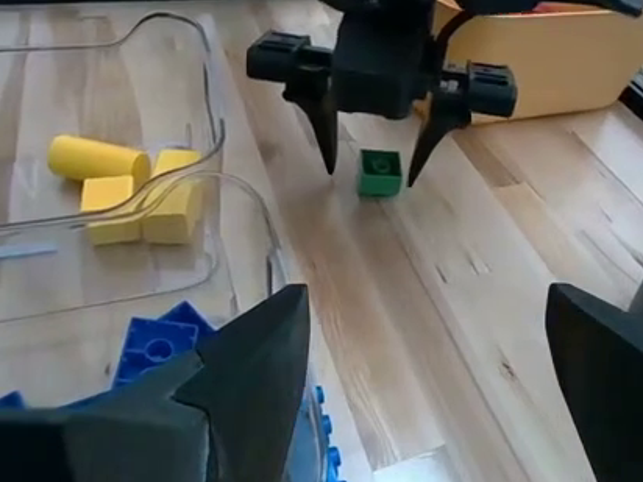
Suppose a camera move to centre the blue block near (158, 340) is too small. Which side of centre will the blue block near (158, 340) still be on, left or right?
left
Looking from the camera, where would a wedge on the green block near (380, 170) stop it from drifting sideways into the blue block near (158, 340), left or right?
left
